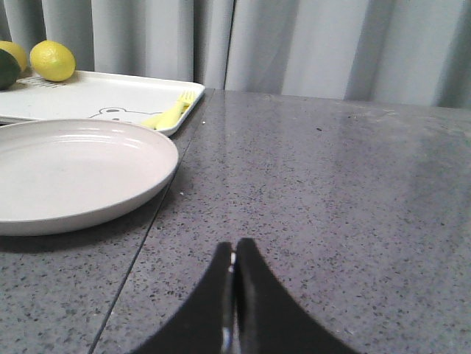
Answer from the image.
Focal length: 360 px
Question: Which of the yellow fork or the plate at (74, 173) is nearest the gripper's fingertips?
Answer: the plate

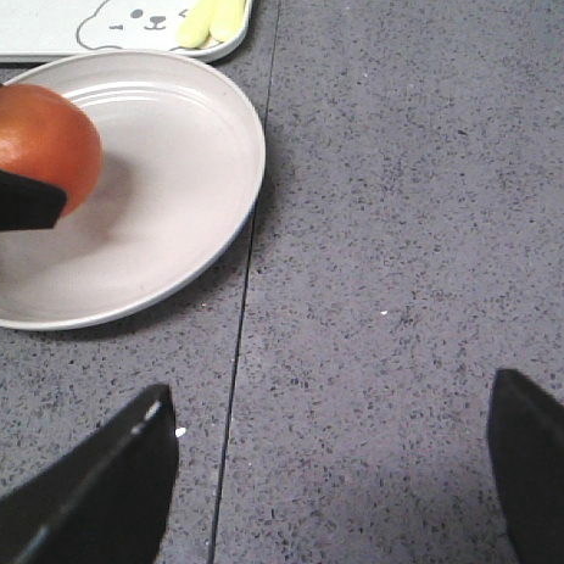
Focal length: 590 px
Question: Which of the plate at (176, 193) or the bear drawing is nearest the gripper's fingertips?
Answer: the plate

